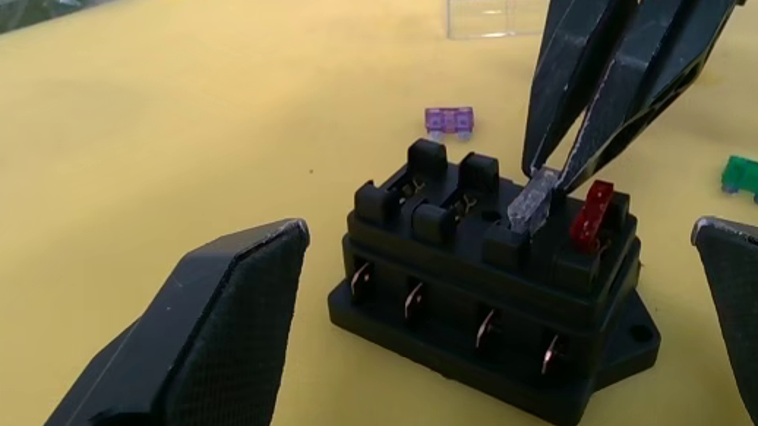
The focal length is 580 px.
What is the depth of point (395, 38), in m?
0.310
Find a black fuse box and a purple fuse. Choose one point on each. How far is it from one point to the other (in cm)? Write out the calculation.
Black fuse box: pixel (483, 289), depth: about 12.6 cm
Purple fuse: pixel (449, 119), depth: about 22.5 cm
Offset across the image: about 4.9 cm
Depth offset = 22.5 - 12.6 = 9.9 cm
Distance = sqrt(offset across the image^2 + depth offset^2) = sqrt(4.9^2 + 9.9^2) = 11.0 cm
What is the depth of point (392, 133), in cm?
22.8
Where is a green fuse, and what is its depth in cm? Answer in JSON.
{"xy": [754, 176], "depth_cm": 18.5}
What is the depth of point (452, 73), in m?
0.270
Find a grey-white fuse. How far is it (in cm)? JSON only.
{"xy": [533, 201], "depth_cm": 13.0}
